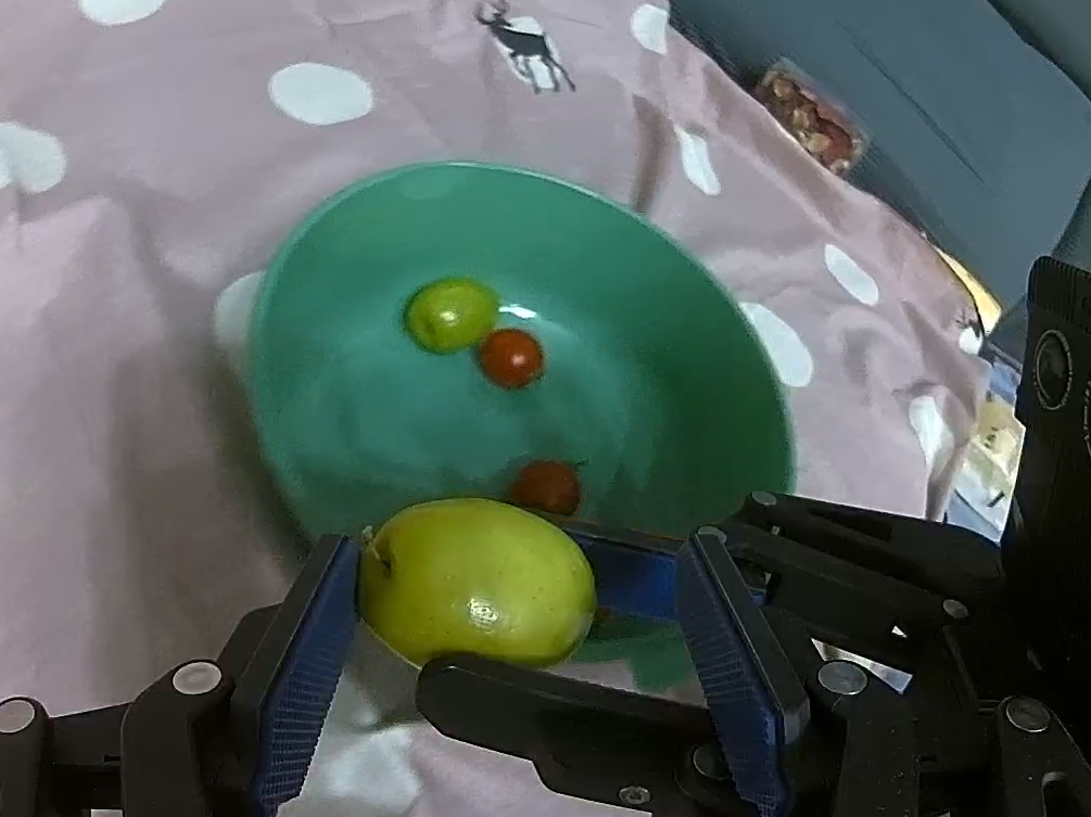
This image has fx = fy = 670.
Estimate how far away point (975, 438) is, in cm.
46.3
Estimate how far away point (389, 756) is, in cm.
17.7
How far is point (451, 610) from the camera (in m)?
0.104
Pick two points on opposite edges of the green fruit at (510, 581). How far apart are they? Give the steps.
Physical size ≈ 4.3 cm
Edges: (358, 580), (593, 582)
Size in the image = √((593 − 358)² + (582 − 580)²) = 235 px
